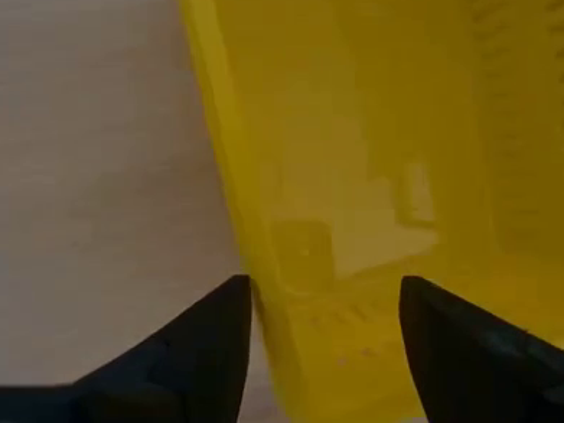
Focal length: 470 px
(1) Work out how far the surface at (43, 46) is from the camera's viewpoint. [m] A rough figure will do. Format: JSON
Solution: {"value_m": 0.19}
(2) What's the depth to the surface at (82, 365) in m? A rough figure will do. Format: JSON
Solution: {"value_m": 0.20}
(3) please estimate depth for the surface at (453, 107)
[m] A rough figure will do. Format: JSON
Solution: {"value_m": 0.20}
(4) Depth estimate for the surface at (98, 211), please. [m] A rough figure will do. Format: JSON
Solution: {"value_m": 0.20}
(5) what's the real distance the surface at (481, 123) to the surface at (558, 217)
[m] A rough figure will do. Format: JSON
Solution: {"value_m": 0.05}
